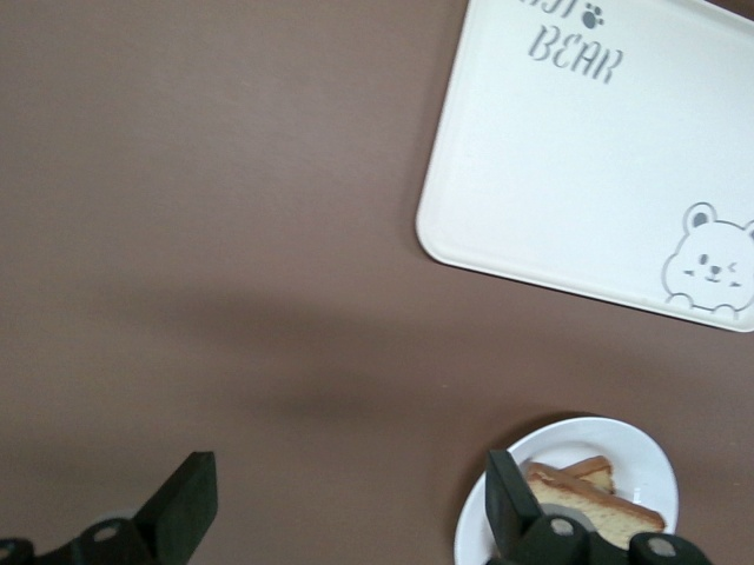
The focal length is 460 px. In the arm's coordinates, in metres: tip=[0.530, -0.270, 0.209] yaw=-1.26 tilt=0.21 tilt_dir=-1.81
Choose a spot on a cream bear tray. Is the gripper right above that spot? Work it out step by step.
Cream bear tray: at (590, 173)
Spot straight below the gripper: (320, 315)
Gap right in the image ≈ 0.239 m
Gap up in the image ≈ 0.109 m
Image right, in the arm's axes = (cos(yaw), sin(yaw)) = (cos(-1.26), sin(-1.26)) = (0.306, -0.952)
Image up, in the arm's axes = (-sin(yaw), cos(yaw)) = (0.952, 0.306)
Move = gap right × image right + gap up × image up = 0.239 × (0.306, -0.952) + 0.109 × (0.952, 0.306) = (0.177, -0.194) m
Target = tip + move = (0.530, -0.270) + (0.177, -0.194) = (0.707, -0.464) m
Distance to move = √(0.177² + (-0.194)²) = 0.263 m
Lined up (within 0.02 m)? 0.263 ≥ 0.02, so no
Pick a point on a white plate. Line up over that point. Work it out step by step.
White plate: at (642, 471)
Spot straight below the gripper: (320, 315)
Gap right in the image ≈ 0.291 m
Gap up in the image ≈ -0.165 m
Image right, in the arm's axes = (cos(yaw), sin(yaw)) = (cos(-1.26), sin(-1.26)) = (0.306, -0.952)
Image up, in the arm's axes = (-sin(yaw), cos(yaw)) = (0.952, 0.306)
Move = gap right × image right + gap up × image up = 0.291 × (0.306, -0.952) + (-0.165) × (0.952, 0.306) = (-0.068, -0.328) m
Target = tip + move = (0.530, -0.270) + (-0.068, -0.328) = (0.462, -0.598) m
Distance to move = √((-0.068)² + (-0.328)²) = 0.335 m
Lined up before the move (within 0.02 m)? 0.335 ≥ 0.02, so no
